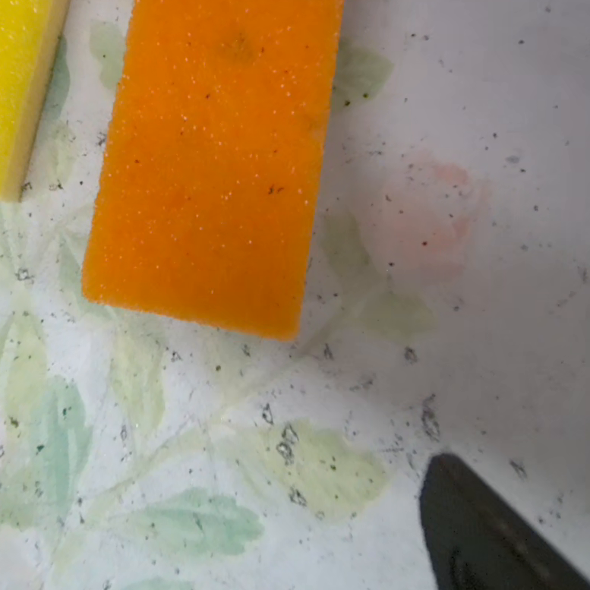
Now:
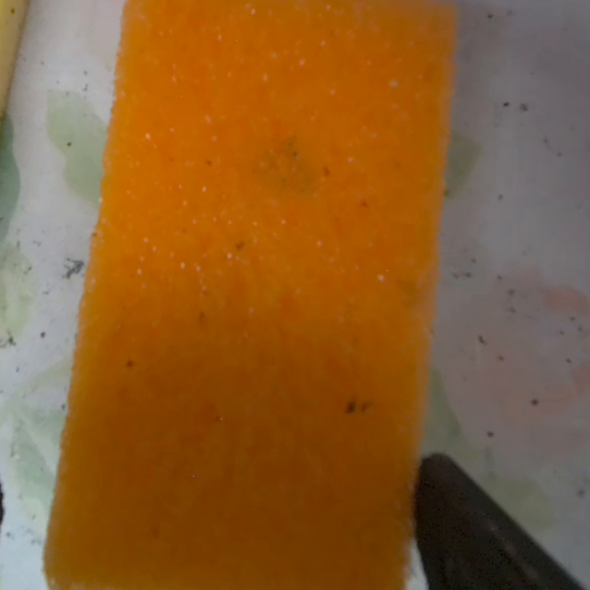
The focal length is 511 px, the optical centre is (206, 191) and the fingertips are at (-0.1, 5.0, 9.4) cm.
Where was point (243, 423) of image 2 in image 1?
[204, 200]
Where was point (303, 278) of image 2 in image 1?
[245, 113]
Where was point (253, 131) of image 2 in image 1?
[218, 25]
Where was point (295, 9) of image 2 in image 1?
out of view
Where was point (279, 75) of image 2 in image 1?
out of view
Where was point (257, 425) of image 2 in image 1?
[212, 202]
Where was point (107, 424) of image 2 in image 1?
[121, 199]
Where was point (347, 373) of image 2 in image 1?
[269, 170]
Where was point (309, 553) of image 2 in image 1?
[243, 280]
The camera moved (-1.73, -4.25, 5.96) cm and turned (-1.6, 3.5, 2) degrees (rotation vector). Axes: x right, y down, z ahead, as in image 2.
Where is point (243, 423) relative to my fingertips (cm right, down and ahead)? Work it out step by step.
Match in image 1: (204, 200)
Lens distortion: small
Corrected for the turn = (204, 200) rotated by (1.6, -3.5, -2) degrees = (173, 186)
Disparity in y = 186 - 423 = -237 px
Pixels from centre = 186 - 191 = -5 px
Depth = (focal length · move down - pixels from centre · move ahead) / disparity = (511 · (-4.25) - (-5) · 5.96) / (-237) = (-2171.75 - (-29.8)) / (-237) = -2141.95 / (-237) = 9.0 cm
Right of the camera ≈ 0.7 cm
Down from the camera ≈ 3.8 cm
Offset = (right, down, depth) - fingertips = (0.7, 3.8, 9.0) - (-0.1, 5.0, 9.4) = (0.8, -1.2, -0.4) cm
If I closed now, would that point be between the fingertips? maybe
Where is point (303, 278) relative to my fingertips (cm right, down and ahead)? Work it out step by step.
Match in image 1: (245, 113)
Lens distortion: small
Corrected for the turn = (245, 113) rotated by (1.6, -3.5, -2) degrees = (211, 98)
Disparity in y = 98 - 278 = -180 px
Pixels from centre = 98 - 191 = -93 px
Depth = (focal length · move down - pixels from centre · move ahead) / disparity = (511 · (-4.25) - (-93) · 5.96) / (-180) = (-2171.75 - (-554.28)) / (-180) = -1617.47 / (-180) = 9.0 cm
Right of the camera = (x - centre x) · depth / focal length = (303 - 206) · 9.0 / 511 = 1.7 cm
Down from the camera = (y - centre y) · depth / focal length = (278 - 191) · 9.0 / 511 = 1.5 cm
Offset = (right, down, depth) - fingertips = (1.7, 1.5, 9.0) - (-0.1, 5.0, 9.4) = (1.8, -3.5, -0.4) cm
If I closed now, would that point be between the fingertips? no
